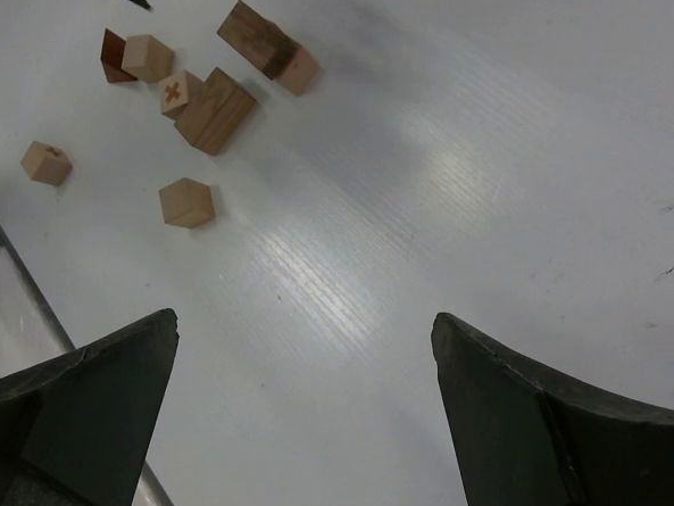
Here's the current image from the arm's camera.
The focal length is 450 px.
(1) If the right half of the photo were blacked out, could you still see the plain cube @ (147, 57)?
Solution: Yes.
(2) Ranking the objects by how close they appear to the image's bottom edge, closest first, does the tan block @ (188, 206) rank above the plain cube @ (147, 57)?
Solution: Yes.
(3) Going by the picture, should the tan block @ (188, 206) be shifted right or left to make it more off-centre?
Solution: Left.
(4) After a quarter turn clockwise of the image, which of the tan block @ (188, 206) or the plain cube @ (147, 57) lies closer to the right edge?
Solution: The plain cube.
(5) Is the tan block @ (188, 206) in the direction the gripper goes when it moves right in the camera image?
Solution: No.
